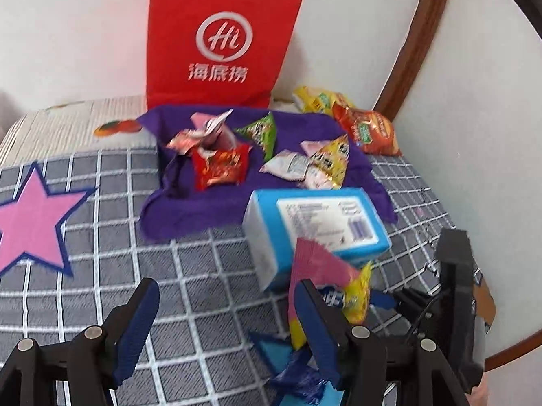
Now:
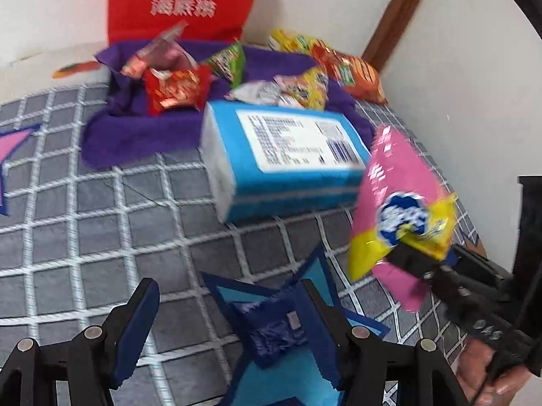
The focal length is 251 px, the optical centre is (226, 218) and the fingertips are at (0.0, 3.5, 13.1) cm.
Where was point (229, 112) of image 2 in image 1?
[270, 202]
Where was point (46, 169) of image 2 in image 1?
[105, 237]
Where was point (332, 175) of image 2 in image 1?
[350, 252]
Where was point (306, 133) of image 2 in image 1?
[332, 216]
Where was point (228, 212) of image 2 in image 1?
[269, 284]
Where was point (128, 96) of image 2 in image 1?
[176, 169]
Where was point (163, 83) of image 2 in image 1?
[208, 162]
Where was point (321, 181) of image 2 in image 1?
[342, 258]
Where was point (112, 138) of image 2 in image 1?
[169, 217]
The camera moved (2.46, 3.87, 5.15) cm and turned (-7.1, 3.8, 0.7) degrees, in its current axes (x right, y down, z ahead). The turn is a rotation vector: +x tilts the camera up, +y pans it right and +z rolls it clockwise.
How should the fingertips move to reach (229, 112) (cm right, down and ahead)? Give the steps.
Match in image 1: (270, 202)
Lens distortion: too large to triangulate
Depth ≈ 19.1 cm
Right of the camera ≈ 0.2 cm
Down from the camera ≈ -8.6 cm
From the fingertips = (right, down, depth) − fingertips = (0.2, -8.6, 19.1) − (0.0, 3.5, 13.1) = (0.2, -12.1, 6.0) cm
Would the fingertips close on that exact spot? no
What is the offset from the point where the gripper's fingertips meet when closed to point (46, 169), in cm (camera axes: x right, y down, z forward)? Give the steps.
Match in image 1: (105, 237)
Lens distortion: too large to triangulate
Depth ≈ 18.9 cm
Right of the camera ≈ -17.0 cm
Down from the camera ≈ -4.6 cm
From the fingertips = (right, down, depth) − fingertips = (-17.0, -4.6, 18.9) − (0.0, 3.5, 13.1) = (-17.0, -8.1, 5.8) cm
Would the fingertips close on that exact spot? no
